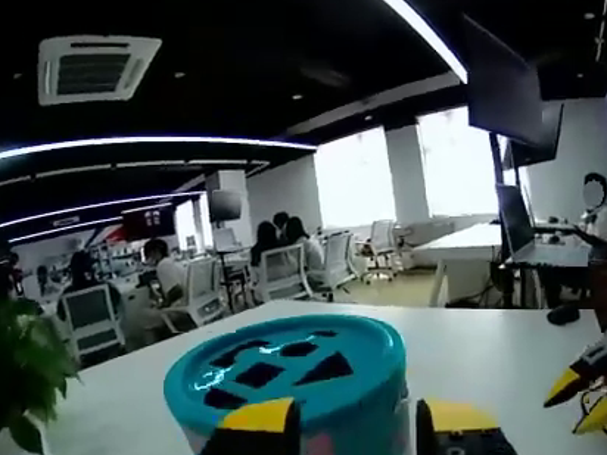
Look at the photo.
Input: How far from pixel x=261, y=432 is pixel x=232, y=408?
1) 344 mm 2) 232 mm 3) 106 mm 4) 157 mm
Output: 3) 106 mm
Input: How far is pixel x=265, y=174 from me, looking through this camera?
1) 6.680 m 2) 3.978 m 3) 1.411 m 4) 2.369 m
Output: 1) 6.680 m
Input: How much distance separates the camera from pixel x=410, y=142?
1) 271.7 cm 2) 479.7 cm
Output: 2) 479.7 cm
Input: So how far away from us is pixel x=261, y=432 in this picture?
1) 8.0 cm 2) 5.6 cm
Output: 1) 8.0 cm
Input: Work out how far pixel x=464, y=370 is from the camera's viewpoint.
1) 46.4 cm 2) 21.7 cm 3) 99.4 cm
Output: 1) 46.4 cm
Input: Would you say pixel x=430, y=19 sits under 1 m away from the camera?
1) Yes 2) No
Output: 2) No
